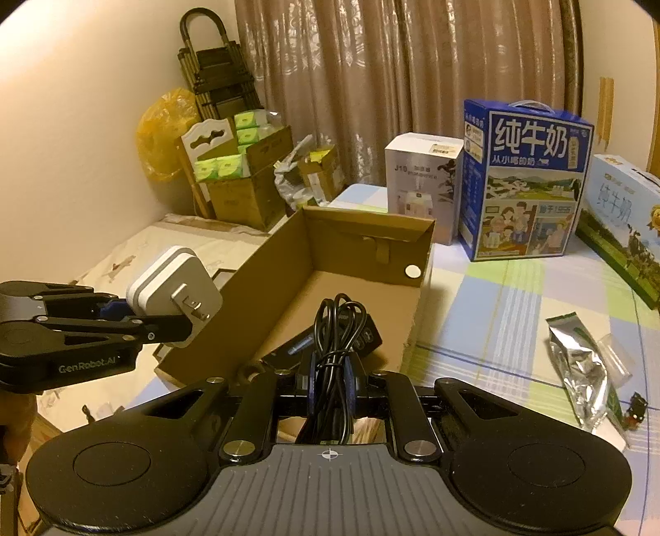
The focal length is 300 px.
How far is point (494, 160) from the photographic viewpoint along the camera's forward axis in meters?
0.395

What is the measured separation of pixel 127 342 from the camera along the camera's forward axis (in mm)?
137

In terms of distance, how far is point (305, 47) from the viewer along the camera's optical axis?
134.4cm

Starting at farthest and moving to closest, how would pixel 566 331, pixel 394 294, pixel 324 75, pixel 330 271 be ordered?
1. pixel 324 75
2. pixel 330 271
3. pixel 394 294
4. pixel 566 331

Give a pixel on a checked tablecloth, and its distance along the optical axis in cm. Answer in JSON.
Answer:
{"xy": [495, 313], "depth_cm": 42.7}

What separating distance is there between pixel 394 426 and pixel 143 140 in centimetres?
170.4

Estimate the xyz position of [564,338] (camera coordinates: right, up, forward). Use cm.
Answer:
(31.2, -7.2, 31.9)

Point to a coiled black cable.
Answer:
[336,334]

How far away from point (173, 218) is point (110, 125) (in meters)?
0.652

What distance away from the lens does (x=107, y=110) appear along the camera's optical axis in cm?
105.7

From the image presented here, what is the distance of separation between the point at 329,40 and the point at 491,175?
4.765 feet

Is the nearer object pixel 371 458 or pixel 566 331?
pixel 371 458

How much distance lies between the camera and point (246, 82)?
165.8 cm

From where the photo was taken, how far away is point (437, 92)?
1.233 metres

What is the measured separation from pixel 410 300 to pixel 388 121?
134.4cm

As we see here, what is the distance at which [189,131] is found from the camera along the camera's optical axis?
1.251 meters

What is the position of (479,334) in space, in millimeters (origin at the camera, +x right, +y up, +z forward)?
(215, -71, 404)

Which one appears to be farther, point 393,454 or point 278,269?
point 278,269

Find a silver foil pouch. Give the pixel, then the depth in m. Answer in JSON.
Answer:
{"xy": [578, 371], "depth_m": 0.292}

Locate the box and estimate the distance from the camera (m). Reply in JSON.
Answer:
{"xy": [264, 280], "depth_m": 0.422}

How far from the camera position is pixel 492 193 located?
0.432 m
